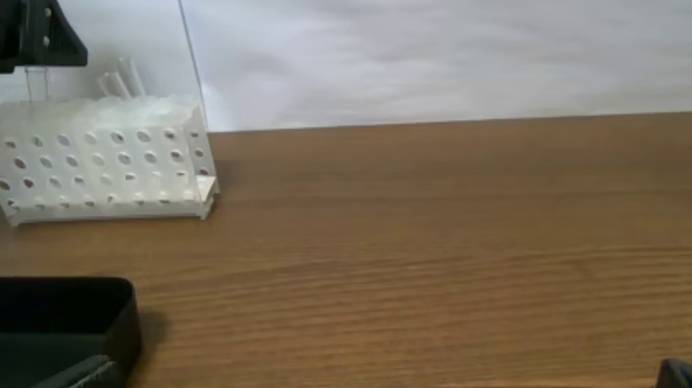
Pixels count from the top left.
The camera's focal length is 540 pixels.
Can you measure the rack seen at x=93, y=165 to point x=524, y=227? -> about 360 millimeters
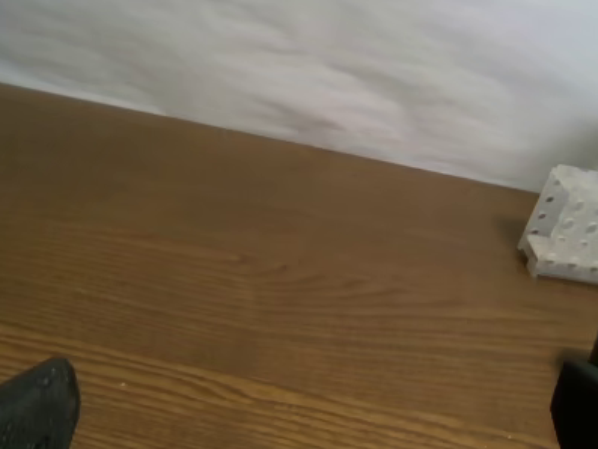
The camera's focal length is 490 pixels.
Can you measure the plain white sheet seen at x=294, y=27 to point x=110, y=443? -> about 469 millimeters
